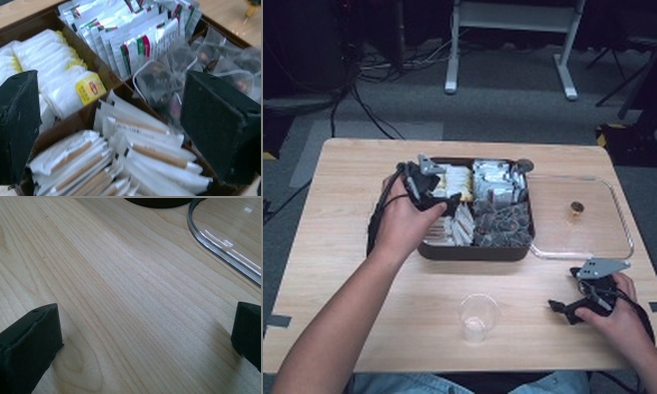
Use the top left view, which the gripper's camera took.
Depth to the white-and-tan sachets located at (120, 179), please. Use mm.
184 mm.
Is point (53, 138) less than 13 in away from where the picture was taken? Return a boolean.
True
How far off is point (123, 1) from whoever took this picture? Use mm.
296 mm.
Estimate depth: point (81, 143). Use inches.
7.8 in.
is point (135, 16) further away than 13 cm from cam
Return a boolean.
True
